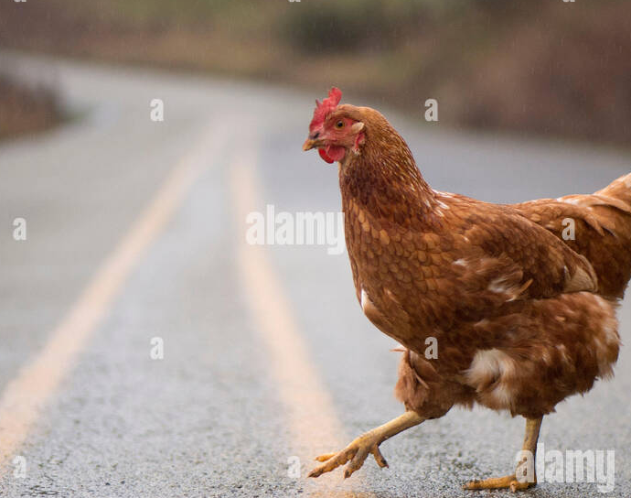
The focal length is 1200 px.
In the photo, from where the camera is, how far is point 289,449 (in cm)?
432

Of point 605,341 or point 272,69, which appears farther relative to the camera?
point 272,69

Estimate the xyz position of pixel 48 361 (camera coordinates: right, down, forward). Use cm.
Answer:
(-130, 55, 580)

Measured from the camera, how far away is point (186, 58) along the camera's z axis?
5585 cm

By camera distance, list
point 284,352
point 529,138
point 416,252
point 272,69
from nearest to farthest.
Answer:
point 416,252, point 284,352, point 529,138, point 272,69

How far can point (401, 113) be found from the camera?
1352 inches

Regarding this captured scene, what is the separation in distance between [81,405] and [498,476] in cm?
185

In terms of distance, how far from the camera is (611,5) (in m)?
28.3

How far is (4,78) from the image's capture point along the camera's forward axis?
104 ft

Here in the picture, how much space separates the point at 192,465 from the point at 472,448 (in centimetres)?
105

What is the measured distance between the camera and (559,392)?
368 centimetres

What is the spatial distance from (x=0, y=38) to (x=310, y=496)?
6412 centimetres

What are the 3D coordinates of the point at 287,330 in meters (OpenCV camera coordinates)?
(-0.16, 0.46, 6.71)

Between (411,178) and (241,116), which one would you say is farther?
(241,116)

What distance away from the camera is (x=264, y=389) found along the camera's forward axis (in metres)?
5.31

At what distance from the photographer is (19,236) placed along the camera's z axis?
424 inches

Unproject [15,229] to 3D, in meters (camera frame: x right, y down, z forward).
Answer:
(-2.84, -0.19, 11.30)

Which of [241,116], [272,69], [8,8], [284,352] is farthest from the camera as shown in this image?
[8,8]

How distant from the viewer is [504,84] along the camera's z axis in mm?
28162

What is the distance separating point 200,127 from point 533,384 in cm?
2441

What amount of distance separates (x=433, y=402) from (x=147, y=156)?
17.0 metres

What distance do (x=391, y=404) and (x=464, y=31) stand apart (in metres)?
32.2

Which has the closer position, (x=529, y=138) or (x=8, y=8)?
(x=529, y=138)
